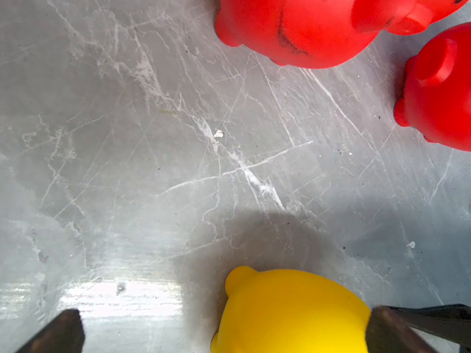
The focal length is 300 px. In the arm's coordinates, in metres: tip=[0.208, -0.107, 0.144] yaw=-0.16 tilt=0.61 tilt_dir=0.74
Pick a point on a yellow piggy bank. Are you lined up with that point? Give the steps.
Yellow piggy bank: pixel (294, 346)
Going straight down, the gripper lands at: (154, 230)
Gap right in the image ≈ 0.060 m
Gap up in the image ≈ -0.048 m
Image right, in the arm's axes = (cos(yaw), sin(yaw)) = (cos(-0.16), sin(-0.16)) = (0.987, -0.159)
Image up, in the arm's axes = (-sin(yaw), cos(yaw)) = (0.159, 0.987)
Move = gap right * image right + gap up * image up = 0.060 * (0.987, -0.159) + (-0.048) * (0.159, 0.987) = (0.052, -0.057) m
Goal = tip + move = (0.208, -0.107) + (0.052, -0.057) = (0.260, -0.164) m
Length of the move = sqrt(0.052^2 + (-0.057)^2) = 0.077 m
Lined up (within 0.02 m)? 0.077 >= 0.02, so no
